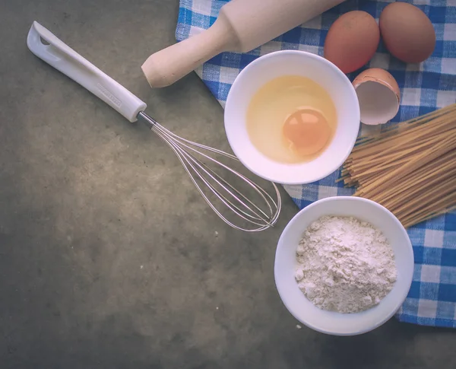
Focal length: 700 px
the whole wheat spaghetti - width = 88 mm.
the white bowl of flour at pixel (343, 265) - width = 121 mm.
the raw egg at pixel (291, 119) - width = 81 mm.
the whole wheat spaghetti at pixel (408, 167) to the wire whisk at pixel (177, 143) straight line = 212 mm.
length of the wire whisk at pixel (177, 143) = 288 mm.
